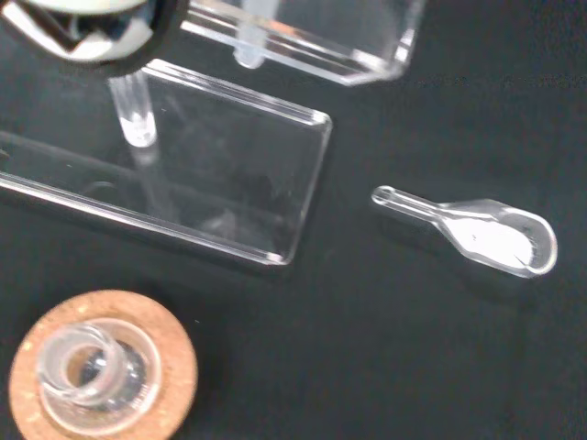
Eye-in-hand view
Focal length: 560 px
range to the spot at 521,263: 12.4 in
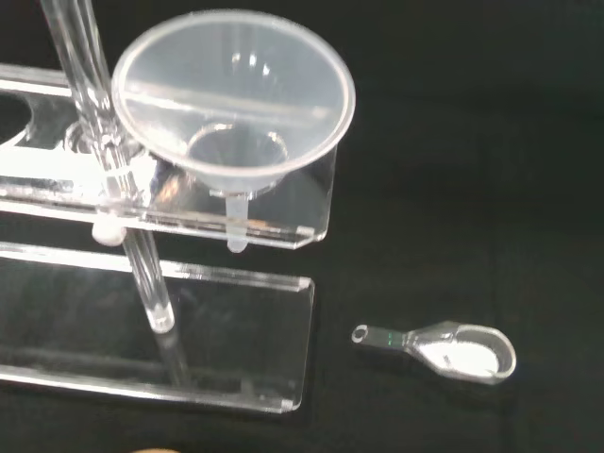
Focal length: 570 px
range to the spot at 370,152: 19.6 in
